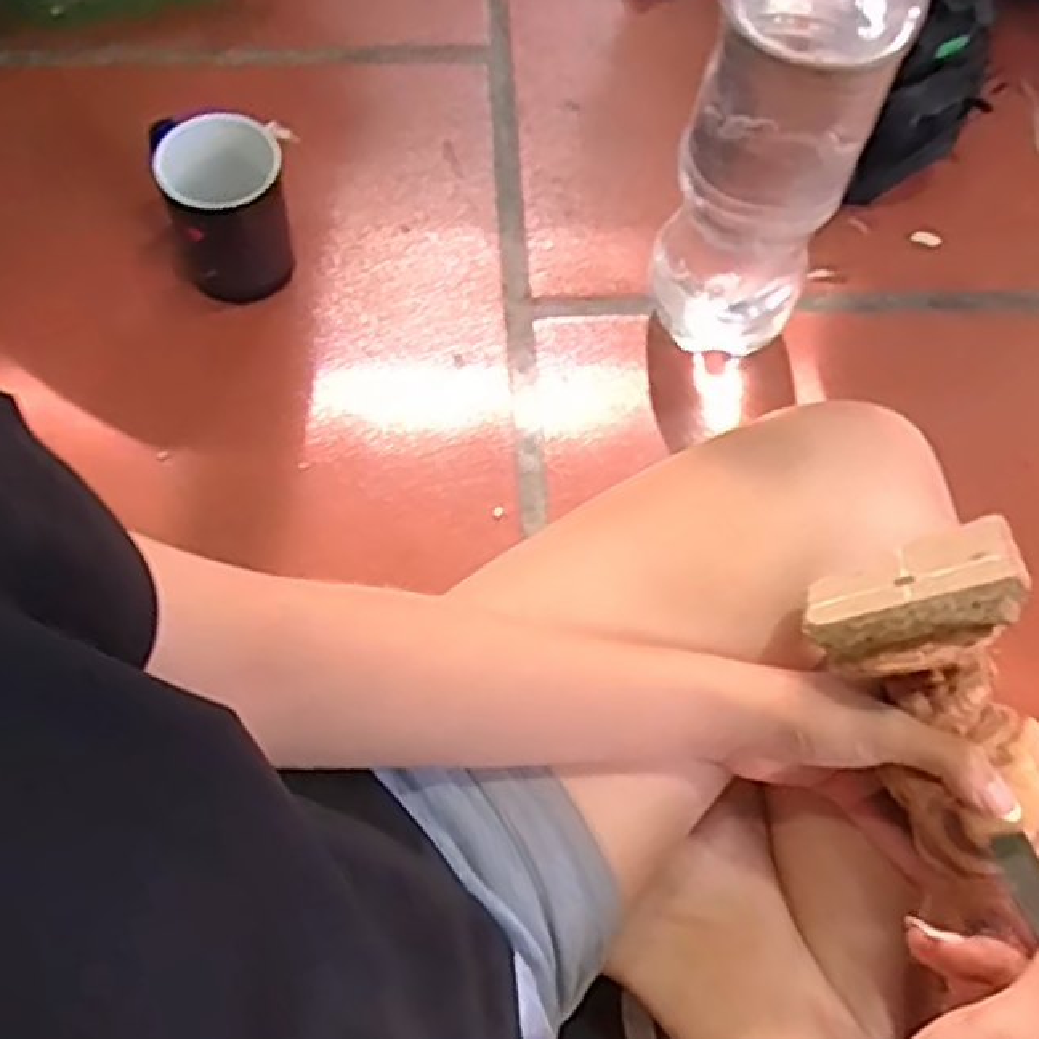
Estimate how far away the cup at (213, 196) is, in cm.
68.7
